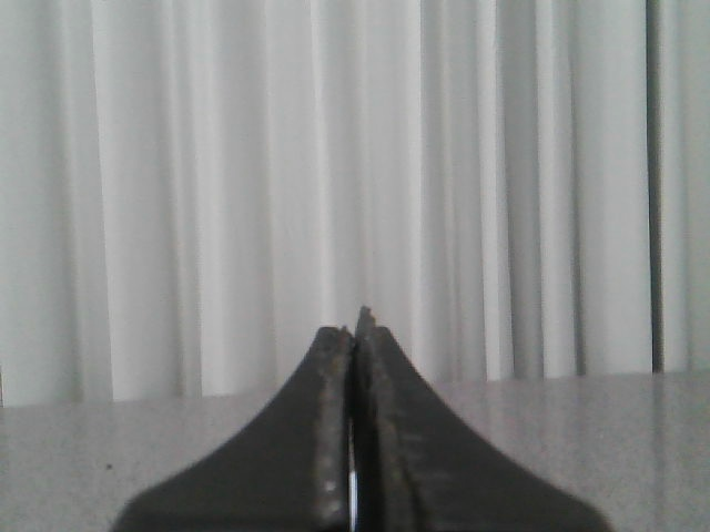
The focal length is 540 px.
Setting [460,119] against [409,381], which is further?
[460,119]

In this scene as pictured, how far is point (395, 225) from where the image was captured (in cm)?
79.8

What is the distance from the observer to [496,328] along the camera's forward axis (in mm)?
802

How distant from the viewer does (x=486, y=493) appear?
62 millimetres

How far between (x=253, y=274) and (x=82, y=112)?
335 mm

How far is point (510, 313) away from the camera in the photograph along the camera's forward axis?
0.81 meters

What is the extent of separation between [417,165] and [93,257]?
48.6 cm

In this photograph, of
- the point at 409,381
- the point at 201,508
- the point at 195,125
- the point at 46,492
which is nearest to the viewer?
the point at 201,508

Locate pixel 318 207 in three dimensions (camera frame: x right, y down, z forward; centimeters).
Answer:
(-5.3, -4.8, 78.2)

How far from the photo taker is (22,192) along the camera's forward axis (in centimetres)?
77.3

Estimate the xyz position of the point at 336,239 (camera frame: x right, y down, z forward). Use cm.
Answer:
(-2.8, -0.2, 78.2)

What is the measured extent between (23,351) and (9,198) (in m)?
0.22

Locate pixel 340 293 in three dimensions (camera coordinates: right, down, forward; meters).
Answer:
(-0.023, 0.075, 0.787)

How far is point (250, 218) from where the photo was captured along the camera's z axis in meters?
0.79

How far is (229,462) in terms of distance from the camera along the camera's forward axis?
0.07 meters

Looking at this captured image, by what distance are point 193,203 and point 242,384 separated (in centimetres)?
27.2

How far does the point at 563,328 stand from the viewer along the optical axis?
81.4 cm

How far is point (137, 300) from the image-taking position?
2.572ft

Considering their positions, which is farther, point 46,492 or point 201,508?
point 46,492

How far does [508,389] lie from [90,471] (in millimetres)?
518

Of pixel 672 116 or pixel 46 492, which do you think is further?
pixel 672 116

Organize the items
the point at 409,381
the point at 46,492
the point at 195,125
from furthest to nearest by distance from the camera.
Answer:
1. the point at 195,125
2. the point at 46,492
3. the point at 409,381

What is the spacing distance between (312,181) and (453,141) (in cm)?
21.6
